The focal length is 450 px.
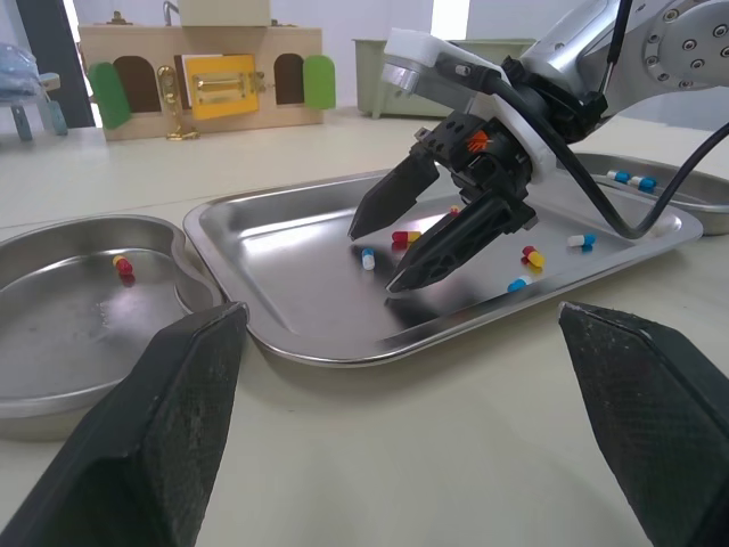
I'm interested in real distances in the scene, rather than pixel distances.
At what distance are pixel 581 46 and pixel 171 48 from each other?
1.635 feet

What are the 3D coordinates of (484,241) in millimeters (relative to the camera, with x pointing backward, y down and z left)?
(-224, -17, -56)

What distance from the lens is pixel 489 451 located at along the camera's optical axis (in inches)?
6.02

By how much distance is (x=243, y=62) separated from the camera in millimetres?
571

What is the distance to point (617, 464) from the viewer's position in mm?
81

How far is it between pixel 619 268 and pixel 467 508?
6.25 inches

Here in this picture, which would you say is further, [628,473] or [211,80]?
[211,80]

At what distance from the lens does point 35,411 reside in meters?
0.134

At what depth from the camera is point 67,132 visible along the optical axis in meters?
0.578

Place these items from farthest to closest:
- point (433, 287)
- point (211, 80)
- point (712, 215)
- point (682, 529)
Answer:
1. point (211, 80)
2. point (712, 215)
3. point (433, 287)
4. point (682, 529)

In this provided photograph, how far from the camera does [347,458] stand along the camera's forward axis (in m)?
0.149

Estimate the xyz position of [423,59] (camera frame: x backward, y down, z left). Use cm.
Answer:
(-19.1, -9.3, -2.2)

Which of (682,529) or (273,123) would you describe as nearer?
(682,529)

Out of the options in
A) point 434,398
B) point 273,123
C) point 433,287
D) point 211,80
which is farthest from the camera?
point 273,123

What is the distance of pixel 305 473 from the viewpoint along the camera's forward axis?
143 millimetres

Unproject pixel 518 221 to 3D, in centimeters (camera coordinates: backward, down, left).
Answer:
(-22.2, -2.7, -7.3)

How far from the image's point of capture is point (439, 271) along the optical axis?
22.7cm

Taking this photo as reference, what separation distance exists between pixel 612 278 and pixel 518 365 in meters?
0.111

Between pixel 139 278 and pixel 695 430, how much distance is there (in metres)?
0.252

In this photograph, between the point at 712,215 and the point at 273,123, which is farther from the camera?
the point at 273,123

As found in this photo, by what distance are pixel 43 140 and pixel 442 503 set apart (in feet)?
2.114

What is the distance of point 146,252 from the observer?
0.866 feet

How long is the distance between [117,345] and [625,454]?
7.86 inches
